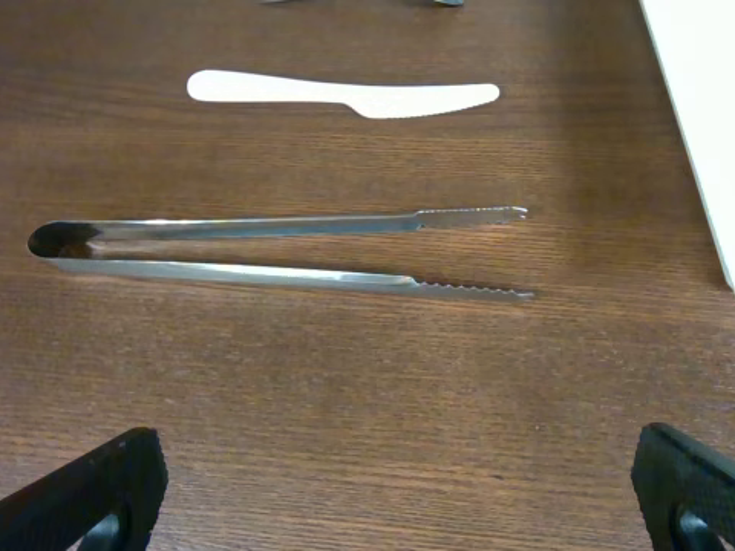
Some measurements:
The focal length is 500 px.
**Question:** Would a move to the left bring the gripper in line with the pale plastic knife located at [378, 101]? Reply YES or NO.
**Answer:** YES

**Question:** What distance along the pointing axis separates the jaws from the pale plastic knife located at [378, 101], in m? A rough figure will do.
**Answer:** 0.21 metres along the approach axis.

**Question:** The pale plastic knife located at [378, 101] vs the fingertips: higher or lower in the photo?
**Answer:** In the photo, the pale plastic knife located at [378, 101] appears higher than the fingertips.

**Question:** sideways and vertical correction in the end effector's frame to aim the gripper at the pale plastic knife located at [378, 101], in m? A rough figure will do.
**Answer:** It's 0.01 metres to the left and 0.04 metres up in the gripper's frame.

